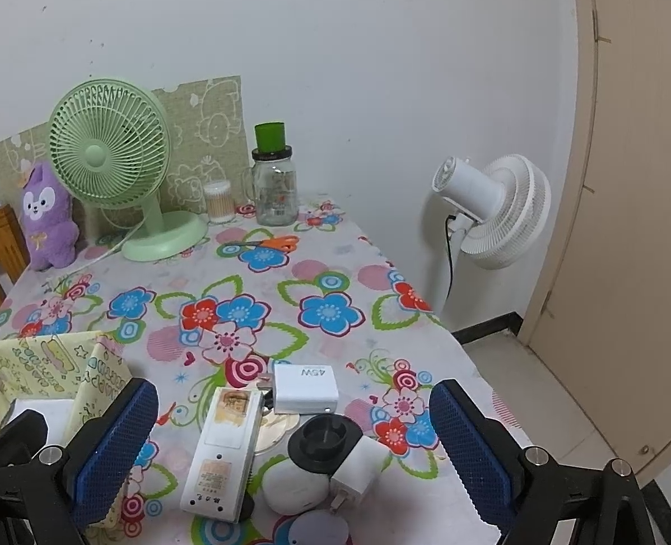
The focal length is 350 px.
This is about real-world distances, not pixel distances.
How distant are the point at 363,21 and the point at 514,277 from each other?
40.78 inches

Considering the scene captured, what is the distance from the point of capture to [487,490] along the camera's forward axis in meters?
0.069

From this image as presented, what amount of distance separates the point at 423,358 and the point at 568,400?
1.195 m

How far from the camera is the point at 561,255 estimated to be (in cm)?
107.7

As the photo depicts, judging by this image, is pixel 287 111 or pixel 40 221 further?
pixel 287 111

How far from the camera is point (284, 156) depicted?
0.564 metres

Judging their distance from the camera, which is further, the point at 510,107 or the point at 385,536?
the point at 510,107

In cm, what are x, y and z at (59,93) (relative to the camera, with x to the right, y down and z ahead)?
(-52.9, -37.0, 44.9)

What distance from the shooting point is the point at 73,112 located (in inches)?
13.57

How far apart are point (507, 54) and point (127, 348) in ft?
3.534

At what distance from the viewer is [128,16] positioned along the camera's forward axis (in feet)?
1.410

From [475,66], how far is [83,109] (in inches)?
33.80

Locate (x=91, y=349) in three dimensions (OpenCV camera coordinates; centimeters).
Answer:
(-22.1, 6.9, 25.1)

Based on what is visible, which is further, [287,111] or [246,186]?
[246,186]

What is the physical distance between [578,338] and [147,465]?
1362 mm

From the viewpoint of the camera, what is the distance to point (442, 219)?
0.940m

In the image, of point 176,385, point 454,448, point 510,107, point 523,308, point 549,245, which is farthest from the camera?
point 523,308

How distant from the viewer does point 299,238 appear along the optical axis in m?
0.589

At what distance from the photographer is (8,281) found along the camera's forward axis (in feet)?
1.853

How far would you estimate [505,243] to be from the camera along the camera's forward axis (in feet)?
2.203

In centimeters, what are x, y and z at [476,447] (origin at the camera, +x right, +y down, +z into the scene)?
(3.9, 4.6, 7.9)

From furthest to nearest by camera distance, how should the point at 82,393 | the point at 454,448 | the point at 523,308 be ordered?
the point at 523,308, the point at 82,393, the point at 454,448

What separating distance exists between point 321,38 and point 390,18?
17.3 cm
